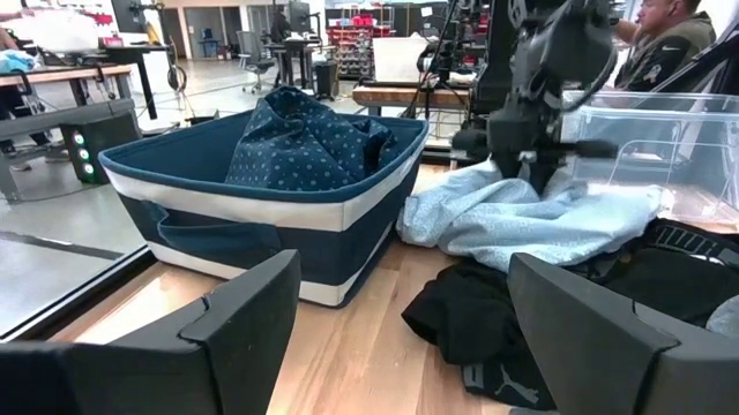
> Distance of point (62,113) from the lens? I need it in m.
2.83
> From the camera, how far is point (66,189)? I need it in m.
2.95
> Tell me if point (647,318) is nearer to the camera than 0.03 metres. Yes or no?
No.
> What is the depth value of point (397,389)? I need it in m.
0.28
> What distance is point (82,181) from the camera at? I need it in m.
3.02
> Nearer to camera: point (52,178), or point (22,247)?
point (22,247)
